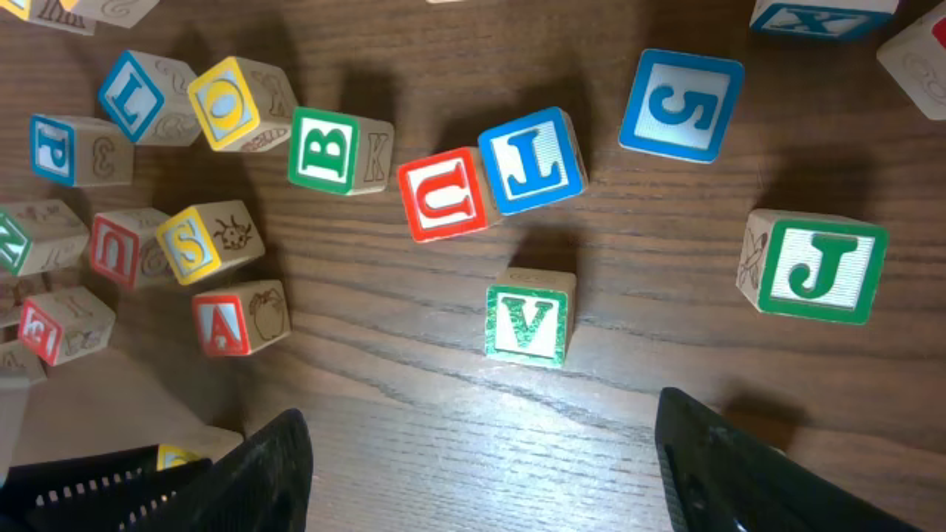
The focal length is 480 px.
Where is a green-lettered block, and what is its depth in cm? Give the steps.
Location: (813, 253)
Edge pixels: (804, 316), (818, 215)
Apparent size = sqrt((818 - 804)^2 + (316 - 215)^2) = 102 px
Physical size ≈ 3.1 cm
Distance = focal length * physical size / apparent size = 480 * 3.1 / 102 = 14.6 cm
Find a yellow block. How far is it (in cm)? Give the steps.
Location: (185, 241)
Edge pixels: (173, 217), (203, 277)
Apparent size = sqrt((203 - 173)^2 + (277 - 217)^2) = 67 px
Physical size ≈ 3.0 cm
Distance = focal length * physical size / apparent size = 480 * 3.0 / 67 = 21.5 cm
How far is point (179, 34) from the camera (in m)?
0.232
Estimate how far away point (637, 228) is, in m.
0.185
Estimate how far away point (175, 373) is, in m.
0.281
